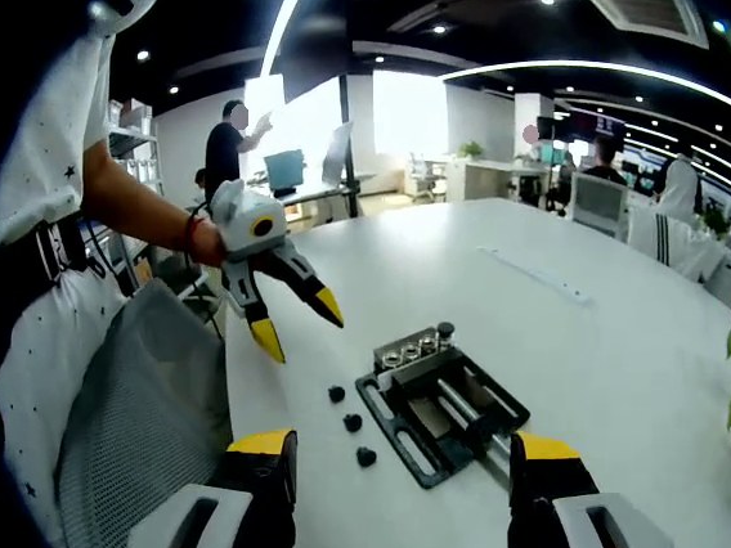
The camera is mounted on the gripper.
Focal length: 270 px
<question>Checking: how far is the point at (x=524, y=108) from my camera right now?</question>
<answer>Approximately 396.6cm.</answer>
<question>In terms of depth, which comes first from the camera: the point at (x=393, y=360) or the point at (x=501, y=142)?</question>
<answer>the point at (x=393, y=360)</answer>
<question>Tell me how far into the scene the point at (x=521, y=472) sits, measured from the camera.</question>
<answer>It's about 8.7cm away.</answer>
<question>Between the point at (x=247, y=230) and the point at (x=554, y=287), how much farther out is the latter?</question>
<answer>By about 17.4cm.</answer>
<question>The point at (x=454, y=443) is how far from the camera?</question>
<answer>It's roughly 19.6cm from the lens.</answer>
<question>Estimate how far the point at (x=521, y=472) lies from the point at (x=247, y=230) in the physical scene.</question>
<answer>Roughly 30.2cm in a straight line.</answer>
